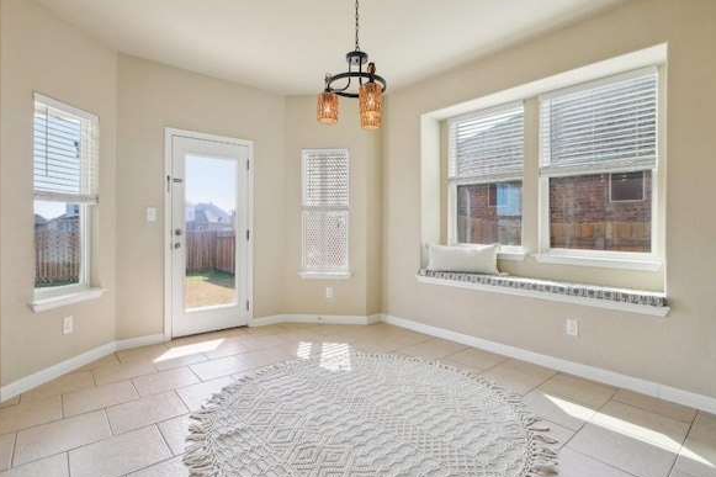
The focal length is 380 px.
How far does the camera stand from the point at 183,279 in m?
3.95

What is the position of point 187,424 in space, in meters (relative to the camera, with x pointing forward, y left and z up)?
(2.27, 1.01, -1.10)

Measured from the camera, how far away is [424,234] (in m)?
4.26

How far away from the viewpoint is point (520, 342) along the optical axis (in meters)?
3.42

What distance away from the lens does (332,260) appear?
4.63 metres

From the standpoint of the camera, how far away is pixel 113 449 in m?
2.01

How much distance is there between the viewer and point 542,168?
3535 mm

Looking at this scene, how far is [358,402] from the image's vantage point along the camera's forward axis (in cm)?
254

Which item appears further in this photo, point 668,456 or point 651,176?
point 651,176

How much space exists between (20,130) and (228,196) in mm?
1851

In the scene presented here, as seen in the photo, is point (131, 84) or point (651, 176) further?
point (131, 84)

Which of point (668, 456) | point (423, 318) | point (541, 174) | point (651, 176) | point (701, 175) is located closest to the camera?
point (668, 456)

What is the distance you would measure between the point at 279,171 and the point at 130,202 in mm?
1619

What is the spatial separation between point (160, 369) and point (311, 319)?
1827 millimetres

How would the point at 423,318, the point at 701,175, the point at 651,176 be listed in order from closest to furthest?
1. the point at 701,175
2. the point at 651,176
3. the point at 423,318

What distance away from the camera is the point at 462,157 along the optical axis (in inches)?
168

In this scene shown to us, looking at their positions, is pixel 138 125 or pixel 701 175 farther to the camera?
pixel 138 125

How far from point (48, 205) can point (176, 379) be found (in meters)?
1.71

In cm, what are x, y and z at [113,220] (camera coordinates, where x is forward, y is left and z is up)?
(351, 226, 17)

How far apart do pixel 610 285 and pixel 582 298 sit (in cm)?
33

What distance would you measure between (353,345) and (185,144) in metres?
2.67

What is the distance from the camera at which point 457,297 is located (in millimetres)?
3902

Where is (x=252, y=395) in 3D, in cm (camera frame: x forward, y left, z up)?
(265, 73, -108)
